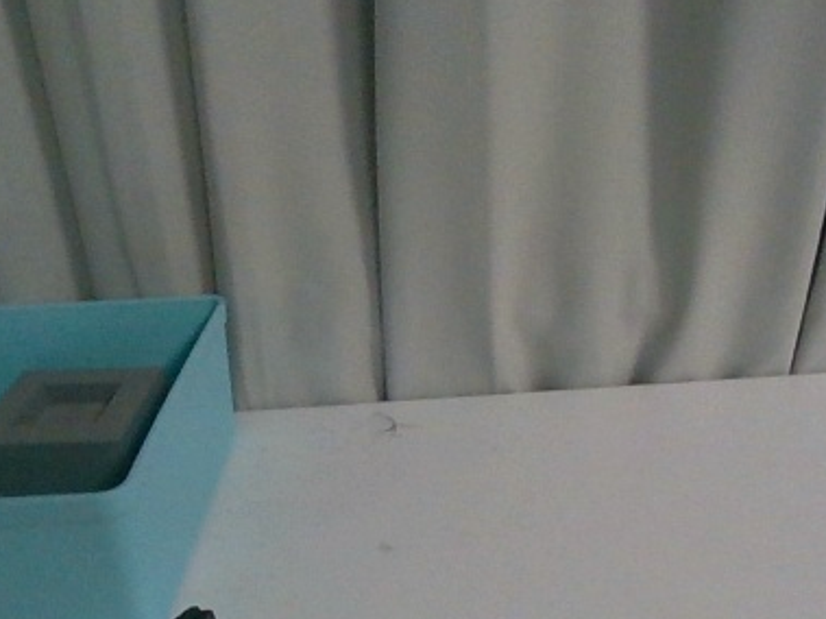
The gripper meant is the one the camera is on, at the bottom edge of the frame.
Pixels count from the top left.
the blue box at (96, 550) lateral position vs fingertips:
187 mm left
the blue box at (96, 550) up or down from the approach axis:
down
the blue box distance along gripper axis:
257 mm
